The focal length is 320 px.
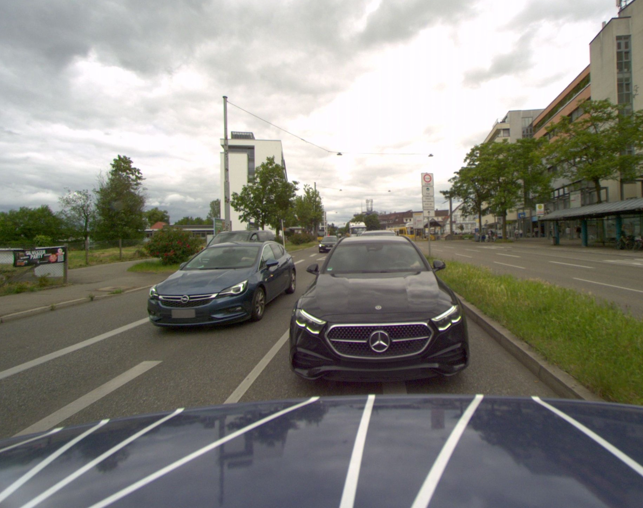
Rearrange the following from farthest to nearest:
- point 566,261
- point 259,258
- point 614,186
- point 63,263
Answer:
point 614,186, point 566,261, point 63,263, point 259,258

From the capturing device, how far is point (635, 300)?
21.7 feet

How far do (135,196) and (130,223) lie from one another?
4199mm

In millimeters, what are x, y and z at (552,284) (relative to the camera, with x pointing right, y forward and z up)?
(7249, 9026, -987)

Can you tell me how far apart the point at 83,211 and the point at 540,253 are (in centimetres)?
5652

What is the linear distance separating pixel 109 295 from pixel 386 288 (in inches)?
382

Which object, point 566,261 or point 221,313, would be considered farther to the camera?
point 566,261

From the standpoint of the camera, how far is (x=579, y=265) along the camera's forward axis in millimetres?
14184

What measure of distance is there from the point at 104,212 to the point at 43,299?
49264 millimetres

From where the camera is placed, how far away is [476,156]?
38462 mm

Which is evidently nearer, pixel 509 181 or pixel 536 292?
pixel 536 292

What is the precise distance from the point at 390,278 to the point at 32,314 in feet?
26.6

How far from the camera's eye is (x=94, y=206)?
174ft

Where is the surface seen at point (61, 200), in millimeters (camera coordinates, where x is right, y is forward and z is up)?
(-34754, 49853, 7553)

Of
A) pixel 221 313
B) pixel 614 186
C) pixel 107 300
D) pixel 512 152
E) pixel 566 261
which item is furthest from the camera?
pixel 512 152

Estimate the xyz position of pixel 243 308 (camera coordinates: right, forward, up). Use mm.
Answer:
(-1208, 5569, -873)

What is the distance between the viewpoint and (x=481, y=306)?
216 inches

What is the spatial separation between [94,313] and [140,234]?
5313 cm

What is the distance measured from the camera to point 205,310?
5424mm

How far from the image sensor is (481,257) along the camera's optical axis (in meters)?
18.5

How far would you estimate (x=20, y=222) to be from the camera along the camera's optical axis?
43.4m

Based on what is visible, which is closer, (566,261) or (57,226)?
(566,261)

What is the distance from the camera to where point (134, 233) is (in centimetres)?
5355
